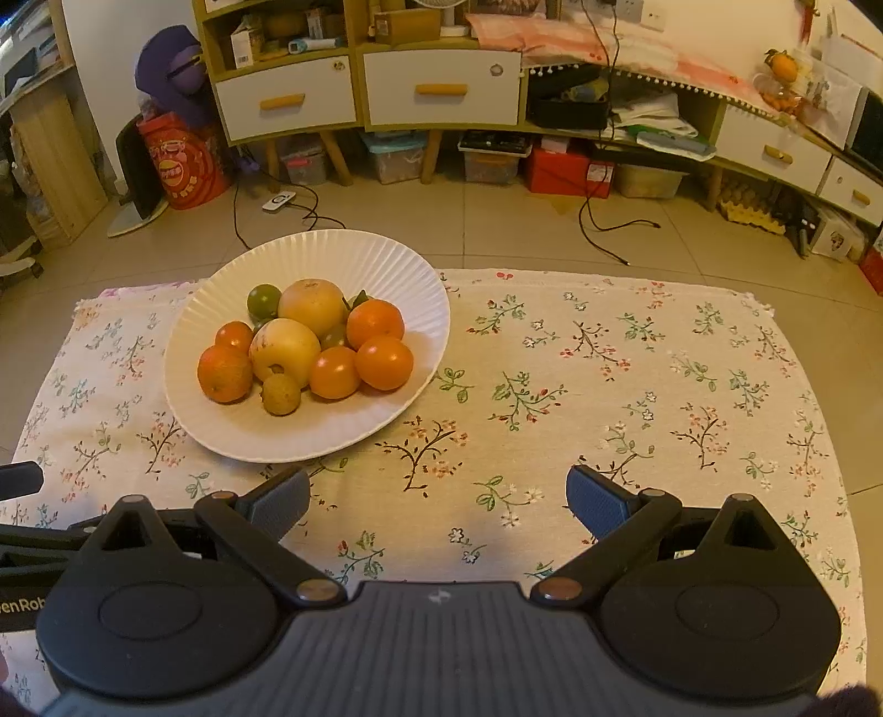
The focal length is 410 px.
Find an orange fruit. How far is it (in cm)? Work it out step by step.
Position in the image: (375, 317)
Edges: (347, 329), (401, 315)
Size in the image = √((401 - 347)² + (329 - 315)²) = 56 px
Real size ≈ 3.6 cm
Depth = focal length · real size / size in the image = 410 · 3.6 / 56 = 26.4 cm
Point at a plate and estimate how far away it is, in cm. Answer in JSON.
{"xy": [354, 260], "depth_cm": 32.3}
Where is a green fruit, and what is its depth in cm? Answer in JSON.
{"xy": [265, 294], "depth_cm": 29.0}
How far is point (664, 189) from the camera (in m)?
0.984
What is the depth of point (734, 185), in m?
0.969
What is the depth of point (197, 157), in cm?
96.7
